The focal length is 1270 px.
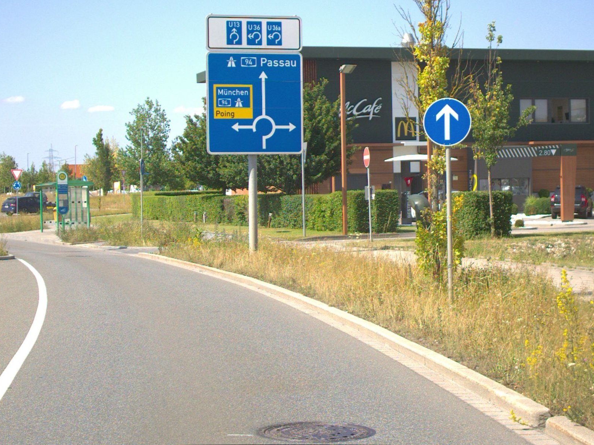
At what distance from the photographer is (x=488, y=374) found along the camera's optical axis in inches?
414

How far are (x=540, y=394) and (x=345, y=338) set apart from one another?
4918mm

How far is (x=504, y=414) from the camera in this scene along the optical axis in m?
9.08

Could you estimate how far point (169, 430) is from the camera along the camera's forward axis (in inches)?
334

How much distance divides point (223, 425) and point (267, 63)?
2442cm

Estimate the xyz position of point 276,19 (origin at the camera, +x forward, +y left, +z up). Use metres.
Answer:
(32.52, 0.53, 5.18)

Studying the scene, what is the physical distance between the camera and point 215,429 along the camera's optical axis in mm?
8500

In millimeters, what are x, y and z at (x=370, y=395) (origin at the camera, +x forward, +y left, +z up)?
(10060, -583, -1359)

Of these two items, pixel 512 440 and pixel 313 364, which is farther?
pixel 313 364

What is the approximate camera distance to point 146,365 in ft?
38.8

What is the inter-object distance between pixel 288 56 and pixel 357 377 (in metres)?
22.2

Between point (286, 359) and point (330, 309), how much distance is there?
513 centimetres

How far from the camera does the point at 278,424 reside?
28.6ft

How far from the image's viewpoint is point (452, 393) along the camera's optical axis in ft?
33.1

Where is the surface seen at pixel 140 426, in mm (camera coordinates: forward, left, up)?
(8640, 1063, -1382)

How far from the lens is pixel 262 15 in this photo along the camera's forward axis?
3241 centimetres

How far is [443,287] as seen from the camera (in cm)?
1617

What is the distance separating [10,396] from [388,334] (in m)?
4.95

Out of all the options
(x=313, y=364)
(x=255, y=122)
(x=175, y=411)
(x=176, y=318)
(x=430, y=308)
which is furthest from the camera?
(x=255, y=122)

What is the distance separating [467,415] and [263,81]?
945 inches

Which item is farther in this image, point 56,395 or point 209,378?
point 209,378

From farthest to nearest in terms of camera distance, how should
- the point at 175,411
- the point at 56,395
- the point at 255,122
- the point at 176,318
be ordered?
the point at 255,122 → the point at 176,318 → the point at 56,395 → the point at 175,411

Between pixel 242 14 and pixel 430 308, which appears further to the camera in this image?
pixel 242 14
